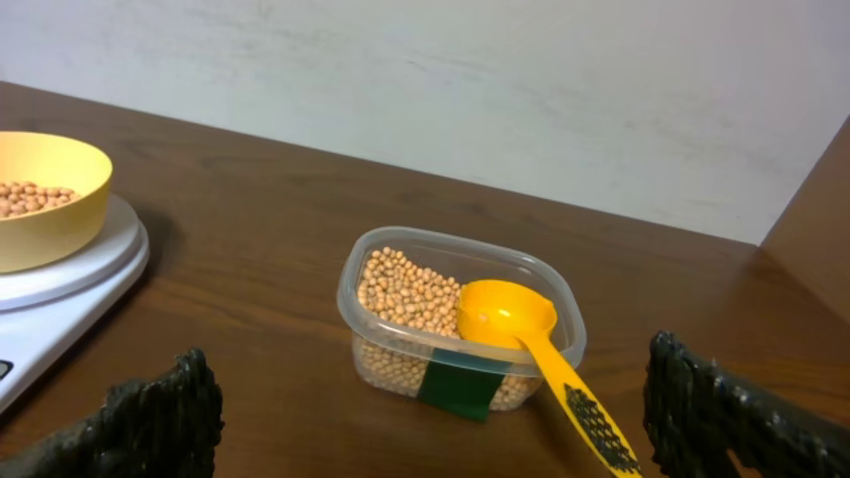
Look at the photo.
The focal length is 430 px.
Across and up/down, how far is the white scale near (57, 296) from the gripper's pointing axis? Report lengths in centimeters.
Left by 22.5cm; down by 7.2cm.
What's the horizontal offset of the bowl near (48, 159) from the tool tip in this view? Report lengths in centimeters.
Left by 26.9cm.
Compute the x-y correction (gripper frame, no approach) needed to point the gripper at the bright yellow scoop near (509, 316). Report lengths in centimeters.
Right by 5.7cm; down by 9.5cm.
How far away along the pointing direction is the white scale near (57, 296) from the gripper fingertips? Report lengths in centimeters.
15.1cm.
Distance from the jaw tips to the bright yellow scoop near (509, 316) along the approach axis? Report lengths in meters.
0.166m.
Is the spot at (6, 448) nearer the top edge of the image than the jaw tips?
No.
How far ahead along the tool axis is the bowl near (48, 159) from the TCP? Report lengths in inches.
9.0in.
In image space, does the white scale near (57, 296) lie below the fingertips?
No.
